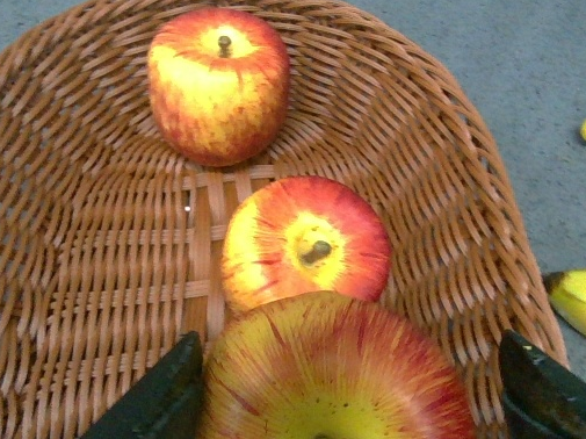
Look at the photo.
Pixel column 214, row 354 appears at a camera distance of 97 mm.
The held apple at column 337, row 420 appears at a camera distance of 88 mm.
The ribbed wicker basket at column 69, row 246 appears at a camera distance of 224 mm.
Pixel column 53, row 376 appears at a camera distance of 191 mm.
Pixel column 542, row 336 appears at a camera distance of 158 mm.
